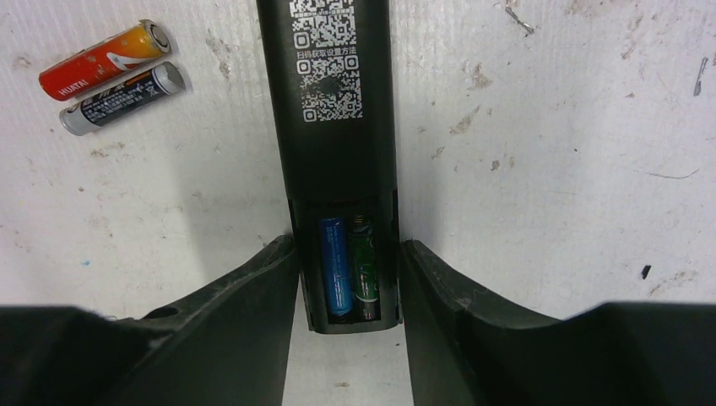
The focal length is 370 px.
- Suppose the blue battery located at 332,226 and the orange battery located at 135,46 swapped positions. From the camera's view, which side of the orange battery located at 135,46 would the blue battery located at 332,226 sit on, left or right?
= left
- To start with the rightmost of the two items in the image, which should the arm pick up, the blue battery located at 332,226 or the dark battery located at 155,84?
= the blue battery
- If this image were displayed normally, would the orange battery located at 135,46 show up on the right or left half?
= left
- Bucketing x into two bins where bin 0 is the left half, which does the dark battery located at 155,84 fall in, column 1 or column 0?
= column 0
